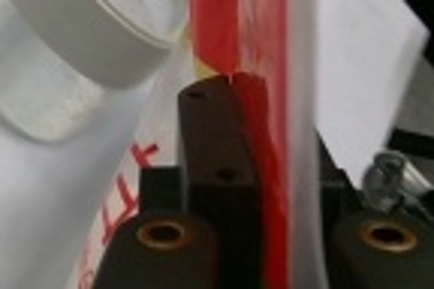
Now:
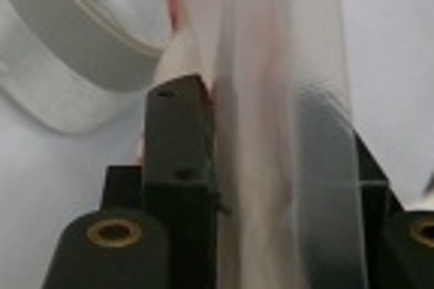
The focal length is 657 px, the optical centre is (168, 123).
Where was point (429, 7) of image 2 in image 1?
[353, 40]
